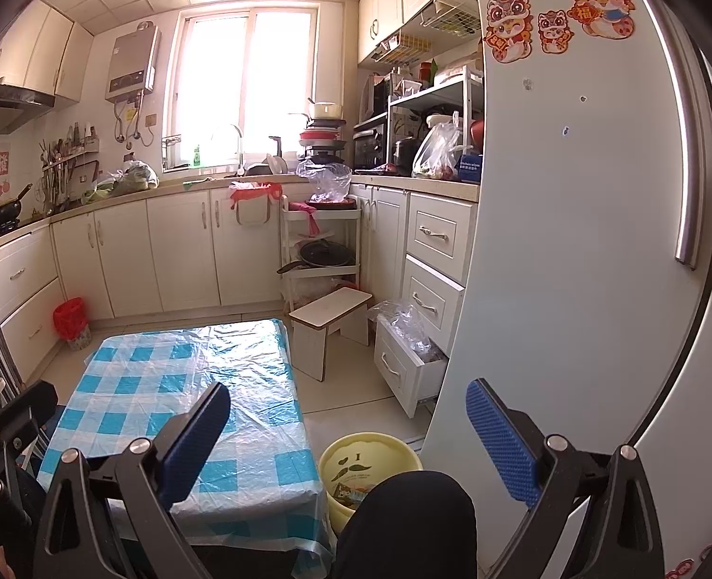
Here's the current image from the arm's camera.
Input: Please give distance of the small white stool @ (332, 318) from the yellow trash bucket @ (372, 464). I need it in cm. Round it. Say it as you would aloud.
Output: Sixty centimetres
Input: What's the camera depth reading for the open drawer @ (408, 360), in cm? Round it. Say it as you would aloud.
Output: Eighty-five centimetres
Input: Where along the depth axis is the fridge @ (585, 270), counting from the camera, in cm? Round it. Say it as you would aloud.
Output: Twenty-seven centimetres
Input: distance camera the yellow trash bucket @ (372, 464)
I need it in cm. Round it. Say it as you would aloud.
Output: Sixty-three centimetres
Input: Hey, which is nearer the camera, the small white stool @ (332, 318) or the white trolley @ (324, 272)?
Output: The small white stool
Input: Which is at less depth: the spot at (230, 265) or the spot at (196, 455)?
Output: The spot at (196, 455)
